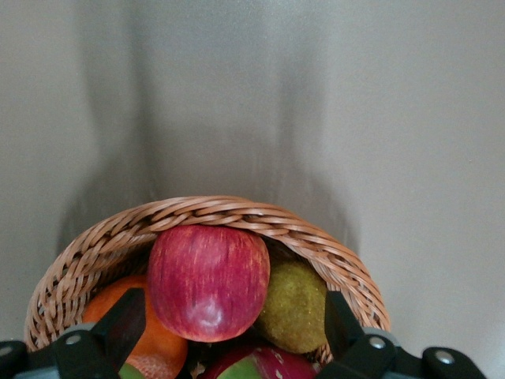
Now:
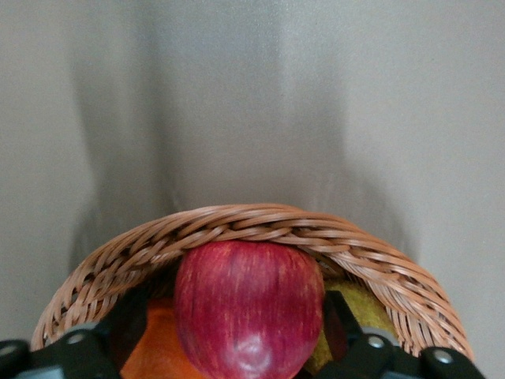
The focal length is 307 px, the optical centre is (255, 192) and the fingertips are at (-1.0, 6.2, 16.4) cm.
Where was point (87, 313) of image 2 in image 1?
[75, 285]
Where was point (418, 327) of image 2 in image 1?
[348, 297]
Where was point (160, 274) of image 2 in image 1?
[138, 254]
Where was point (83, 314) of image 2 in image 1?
[71, 286]
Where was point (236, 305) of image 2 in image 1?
[194, 274]
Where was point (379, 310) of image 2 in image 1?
[318, 283]
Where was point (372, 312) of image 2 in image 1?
[312, 284]
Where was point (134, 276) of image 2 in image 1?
[115, 255]
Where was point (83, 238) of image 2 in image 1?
[69, 223]
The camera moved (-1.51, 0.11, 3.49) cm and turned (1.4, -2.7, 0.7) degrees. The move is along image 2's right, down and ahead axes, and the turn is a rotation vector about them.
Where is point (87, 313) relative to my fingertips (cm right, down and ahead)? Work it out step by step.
Match in image 1: (75, 285)
Lens distortion: small
Without the rotation = (75, 285) rotated by (-1.4, 2.7, -0.7) degrees = (94, 293)
Disparity in y = 293 - 313 = -20 px
Pixels from centre = 293 - 192 = 101 px
Depth = (focal length * move down - pixels from centre * move ahead) / disparity = (307 * 0.11 - 101 * 3.49) / (-20) = (33.77 - 352.49) / (-20) = -318.72 / (-20) = 15.9 cm
Right of the camera = (x - centre x) * depth / focal length = (87 - 255) * 15.9 / 307 = -8.7 cm
Down from the camera = (y - centre y) * depth / focal length = (313 - 192) * 15.9 / 307 = 6.3 cm
Offset = (right, down, depth) - fingertips = (-8.7, 6.3, 15.9) - (-1.0, 6.2, 16.4) = (-7.7, 0.1, -0.5) cm
Would closing now pinch that exact spot? no
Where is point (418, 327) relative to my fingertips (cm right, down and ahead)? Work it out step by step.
Match in image 1: (348, 297)
Lens distortion: small
Without the rotation = (348, 297) rotated by (-1.4, 2.7, -0.7) degrees = (366, 306)
Disparity in x = 366 - 418 = -52 px
Pixels from centre = 366 - 255 = 111 px
Depth = (focal length * move right - pixels from centre * move ahead) / disparity = (307 * (-1.51) - 111 * 3.49) / (-52) = (-463.57 - 387.39) / (-52) = -850.96 / (-52) = 16.4 cm
Right of the camera = (x - centre x) * depth / focal length = (418 - 255) * 16.4 / 307 = 8.7 cm
Down from the camera = (y - centre y) * depth / focal length = (327 - 192) * 16.4 / 307 = 7.2 cm
Offset = (right, down, depth) - fingertips = (8.7, 7.2, 16.4) - (-1.0, 6.2, 16.4) = (9.7, 1.0, 0.0) cm
Would closing now pinch that exact spot? no
